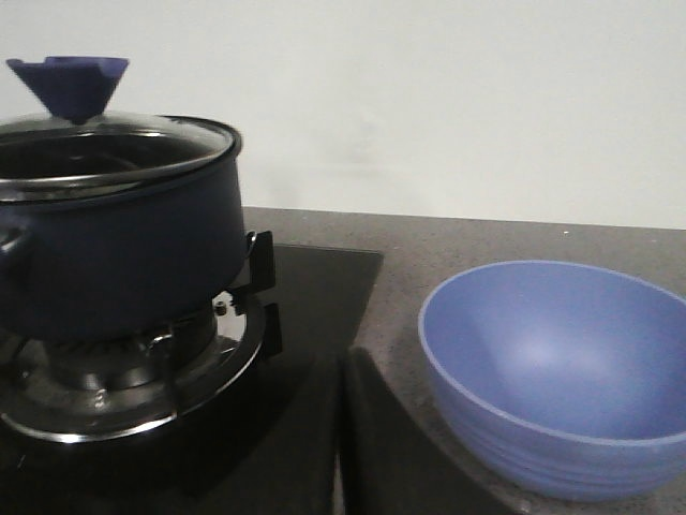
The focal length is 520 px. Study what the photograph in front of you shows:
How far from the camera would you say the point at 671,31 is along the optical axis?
1.598 feet

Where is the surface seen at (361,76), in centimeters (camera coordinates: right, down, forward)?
(1.5, -17.6, 54.7)

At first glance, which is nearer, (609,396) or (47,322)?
(47,322)

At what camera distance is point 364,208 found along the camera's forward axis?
0.608m

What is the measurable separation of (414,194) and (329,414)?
1.702ft

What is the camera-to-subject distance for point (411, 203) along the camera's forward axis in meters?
0.596

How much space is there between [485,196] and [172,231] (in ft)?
1.284

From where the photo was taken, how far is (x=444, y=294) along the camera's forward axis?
307mm

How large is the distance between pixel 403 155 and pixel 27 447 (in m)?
0.425

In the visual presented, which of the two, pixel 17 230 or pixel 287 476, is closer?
pixel 287 476

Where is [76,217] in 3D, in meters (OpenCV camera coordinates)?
(-0.130, -0.014, 0.254)

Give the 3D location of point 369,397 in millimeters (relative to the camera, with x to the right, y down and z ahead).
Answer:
(4, 26, 91)

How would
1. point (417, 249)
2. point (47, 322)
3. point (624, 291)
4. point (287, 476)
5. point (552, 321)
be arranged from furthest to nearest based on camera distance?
point (417, 249) > point (552, 321) > point (624, 291) > point (47, 322) > point (287, 476)

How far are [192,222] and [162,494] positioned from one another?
14.1 centimetres

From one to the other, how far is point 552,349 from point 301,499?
30.6cm

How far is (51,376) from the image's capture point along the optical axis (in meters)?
0.337

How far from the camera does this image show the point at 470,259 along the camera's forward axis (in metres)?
0.492

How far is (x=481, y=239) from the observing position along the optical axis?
1.728 feet

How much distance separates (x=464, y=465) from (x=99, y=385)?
22.2 centimetres

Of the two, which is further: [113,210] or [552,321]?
[552,321]

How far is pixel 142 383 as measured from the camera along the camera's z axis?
1.078ft

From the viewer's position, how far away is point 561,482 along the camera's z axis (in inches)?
8.23

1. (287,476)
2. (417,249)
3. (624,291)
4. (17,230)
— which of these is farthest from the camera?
(417,249)
